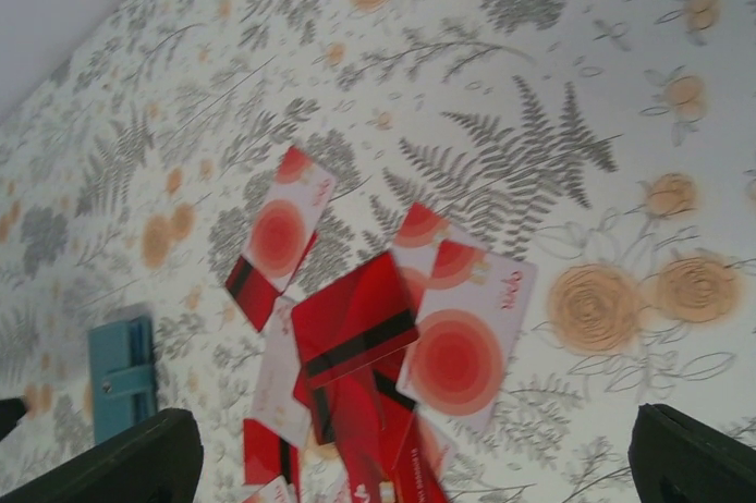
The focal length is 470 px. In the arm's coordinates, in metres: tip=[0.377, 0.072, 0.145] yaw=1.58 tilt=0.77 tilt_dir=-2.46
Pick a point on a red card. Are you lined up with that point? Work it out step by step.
Red card: pixel (355, 318)
Going straight down, the gripper lands at: (581, 373)
Offset right in the picture ≈ -0.126 m
Offset up in the picture ≈ 0.026 m
Picture right, in the arm's axes = (cos(yaw), sin(yaw)) = (cos(1.58), sin(1.58)) = (-0.009, 1.000)
Picture up, in the arm's axes = (-sin(yaw), cos(yaw)) = (-1.000, -0.009)
Move = offset right × picture right + offset up × picture up = -0.126 × (-0.009, 1.000) + 0.026 × (-1.000, -0.009) = (-0.025, -0.126) m
Target = tip + move = (0.377, 0.072) + (-0.025, -0.126) = (0.352, -0.054) m
Length of the move = √((-0.025)² + (-0.126)²) = 0.128 m
Lined up (within 0.02 m)? 0.128 ≥ 0.02, so no
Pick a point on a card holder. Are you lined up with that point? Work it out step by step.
Card holder: pixel (118, 340)
Going straight down, the gripper lands at: (581, 373)
Offset right in the picture ≈ -0.362 m
Offset up in the picture ≈ 0.012 m
Picture right, in the arm's axes = (cos(yaw), sin(yaw)) = (cos(1.58), sin(1.58)) = (-0.009, 1.000)
Picture up, in the arm's axes = (-sin(yaw), cos(yaw)) = (-1.000, -0.009)
Move = offset right × picture right + offset up × picture up = -0.362 × (-0.009, 1.000) + 0.012 × (-1.000, -0.009) = (-0.009, -0.362) m
Target = tip + move = (0.377, 0.072) + (-0.009, -0.362) = (0.368, -0.290) m
Length of the move = √((-0.009)² + (-0.362)²) = 0.362 m
Lined up (within 0.02 m)? 0.362 ≥ 0.02, so no
